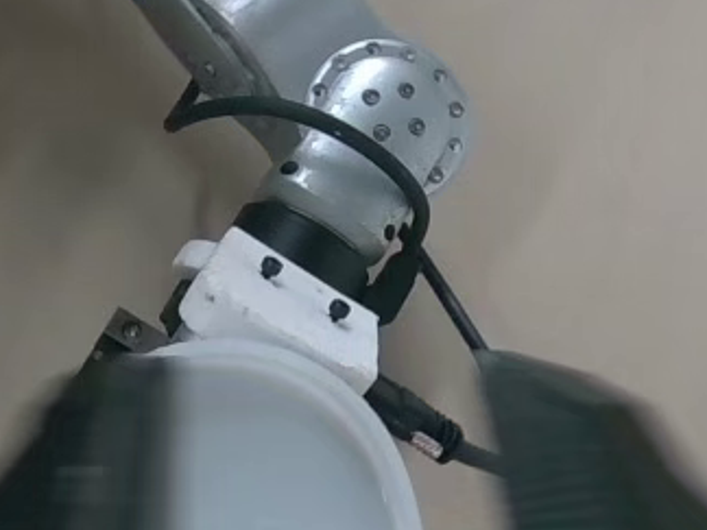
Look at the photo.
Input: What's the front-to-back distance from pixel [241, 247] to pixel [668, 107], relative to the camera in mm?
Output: approximately 250 mm
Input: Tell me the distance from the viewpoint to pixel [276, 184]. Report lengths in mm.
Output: approximately 266 mm
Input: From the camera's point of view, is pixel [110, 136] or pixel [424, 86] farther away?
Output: pixel [110, 136]
